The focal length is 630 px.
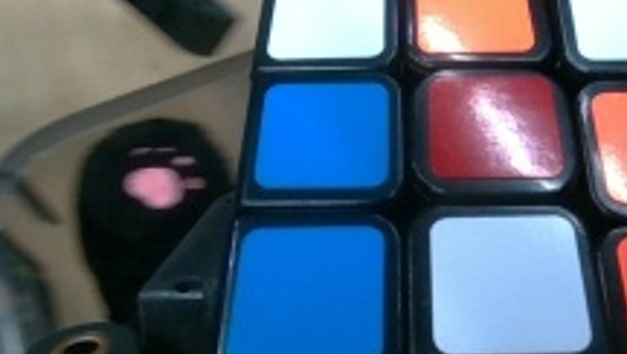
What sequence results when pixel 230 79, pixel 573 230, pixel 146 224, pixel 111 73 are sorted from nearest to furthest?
pixel 573 230, pixel 146 224, pixel 230 79, pixel 111 73

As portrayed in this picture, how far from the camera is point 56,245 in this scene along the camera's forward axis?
0.188 meters

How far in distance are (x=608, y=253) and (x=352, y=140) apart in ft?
0.108

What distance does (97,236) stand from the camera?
0.186 meters

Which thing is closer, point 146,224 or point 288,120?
point 288,120

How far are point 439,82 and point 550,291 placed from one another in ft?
0.103

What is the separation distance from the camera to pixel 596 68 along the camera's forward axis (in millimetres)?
78

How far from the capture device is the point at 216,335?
0.225 ft

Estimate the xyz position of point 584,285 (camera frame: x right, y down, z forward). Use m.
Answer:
(0.029, 0.012, 0.063)

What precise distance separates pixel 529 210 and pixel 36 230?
0.155 meters

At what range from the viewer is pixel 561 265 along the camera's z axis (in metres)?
0.065

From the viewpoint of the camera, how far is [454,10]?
8.8cm

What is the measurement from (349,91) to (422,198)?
1.8 centimetres

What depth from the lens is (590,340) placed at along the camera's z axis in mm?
60

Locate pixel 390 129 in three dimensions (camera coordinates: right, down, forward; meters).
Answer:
(0.010, -0.006, 0.078)

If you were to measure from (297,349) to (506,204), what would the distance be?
29 millimetres

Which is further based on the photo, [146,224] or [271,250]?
[146,224]

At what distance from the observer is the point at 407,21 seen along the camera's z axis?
0.088m

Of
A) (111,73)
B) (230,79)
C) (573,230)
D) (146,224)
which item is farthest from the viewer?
(111,73)

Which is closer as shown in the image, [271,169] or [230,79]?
[271,169]

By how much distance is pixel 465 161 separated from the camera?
74 millimetres

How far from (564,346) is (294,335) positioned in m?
0.028

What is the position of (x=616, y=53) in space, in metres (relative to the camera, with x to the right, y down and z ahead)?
(0.040, -0.016, 0.079)
